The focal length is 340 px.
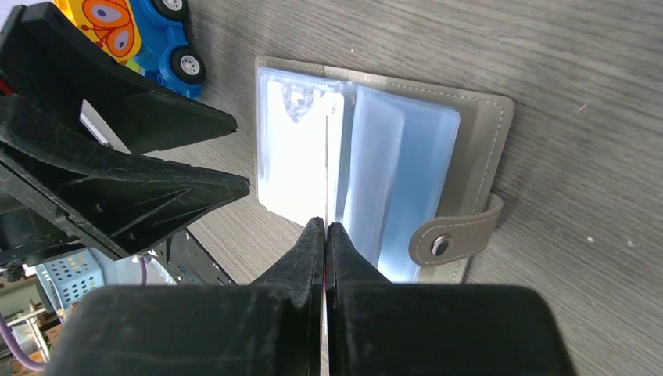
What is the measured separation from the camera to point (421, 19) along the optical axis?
0.150m

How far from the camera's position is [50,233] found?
0.358m

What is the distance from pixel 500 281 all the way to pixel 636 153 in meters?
0.076

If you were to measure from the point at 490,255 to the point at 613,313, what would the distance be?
4.9 centimetres

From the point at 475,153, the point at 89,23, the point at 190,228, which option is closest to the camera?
the point at 475,153

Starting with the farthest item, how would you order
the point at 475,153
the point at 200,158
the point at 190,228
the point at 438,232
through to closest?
the point at 190,228 → the point at 200,158 → the point at 475,153 → the point at 438,232

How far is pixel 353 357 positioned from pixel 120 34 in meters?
0.284

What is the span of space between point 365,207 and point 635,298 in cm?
11.7

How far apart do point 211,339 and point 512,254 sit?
6.07 inches

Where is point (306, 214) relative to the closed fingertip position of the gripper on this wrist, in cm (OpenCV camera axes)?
(-1.4, -0.1, 6.8)

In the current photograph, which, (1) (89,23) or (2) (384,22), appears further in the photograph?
(1) (89,23)

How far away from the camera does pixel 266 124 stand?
211mm

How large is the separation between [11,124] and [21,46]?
2.61 inches

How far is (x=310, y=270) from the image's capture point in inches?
3.47

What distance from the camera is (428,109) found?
154mm

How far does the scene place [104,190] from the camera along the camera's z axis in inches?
6.81

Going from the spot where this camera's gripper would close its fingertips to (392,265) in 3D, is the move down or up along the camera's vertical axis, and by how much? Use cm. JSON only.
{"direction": "down", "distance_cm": 2.5}

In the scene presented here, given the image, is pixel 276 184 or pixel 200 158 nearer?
pixel 276 184

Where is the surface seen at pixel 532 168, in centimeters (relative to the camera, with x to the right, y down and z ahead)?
(8.2, -0.9, 13.8)

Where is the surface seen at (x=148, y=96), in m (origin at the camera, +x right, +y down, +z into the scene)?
(-0.115, -0.058, 0.209)

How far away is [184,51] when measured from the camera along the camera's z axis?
0.848 feet

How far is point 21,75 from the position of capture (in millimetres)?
155

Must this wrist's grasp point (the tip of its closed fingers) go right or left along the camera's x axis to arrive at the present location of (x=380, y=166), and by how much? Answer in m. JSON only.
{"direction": "right", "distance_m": 0.027}

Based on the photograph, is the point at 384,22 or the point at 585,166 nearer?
the point at 585,166

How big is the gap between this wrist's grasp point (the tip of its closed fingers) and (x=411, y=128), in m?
0.060

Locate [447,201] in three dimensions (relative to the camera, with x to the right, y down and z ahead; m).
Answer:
(0.055, 0.006, 0.162)

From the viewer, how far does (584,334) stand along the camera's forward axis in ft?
0.469
